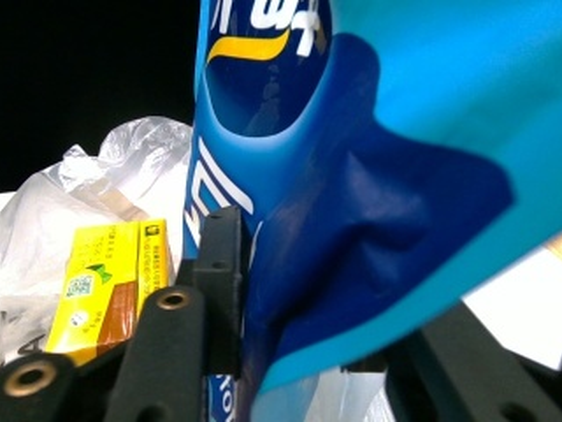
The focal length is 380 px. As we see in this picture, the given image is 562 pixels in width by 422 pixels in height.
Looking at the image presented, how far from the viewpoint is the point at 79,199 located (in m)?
0.185

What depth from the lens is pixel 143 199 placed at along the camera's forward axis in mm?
192

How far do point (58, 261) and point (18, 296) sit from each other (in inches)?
1.14

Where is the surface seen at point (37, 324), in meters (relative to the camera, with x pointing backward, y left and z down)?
(-0.221, 0.151, 0.070)

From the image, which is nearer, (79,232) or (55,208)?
(79,232)

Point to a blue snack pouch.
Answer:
(401, 159)

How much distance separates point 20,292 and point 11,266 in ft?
0.056

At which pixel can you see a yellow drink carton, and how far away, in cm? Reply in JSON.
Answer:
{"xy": [104, 285], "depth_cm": 13.2}

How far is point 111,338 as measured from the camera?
0.118 metres

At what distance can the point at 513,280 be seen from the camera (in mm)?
300

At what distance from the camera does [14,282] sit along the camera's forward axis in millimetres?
209

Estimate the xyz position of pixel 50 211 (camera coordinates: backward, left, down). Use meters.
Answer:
(-0.193, 0.124, 0.000)

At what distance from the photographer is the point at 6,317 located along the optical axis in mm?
201

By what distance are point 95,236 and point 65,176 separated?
0.043 meters

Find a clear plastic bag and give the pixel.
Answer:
[50,220]

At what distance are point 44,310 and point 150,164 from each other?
4.80 inches

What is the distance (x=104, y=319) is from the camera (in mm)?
122

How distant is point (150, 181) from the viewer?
190mm
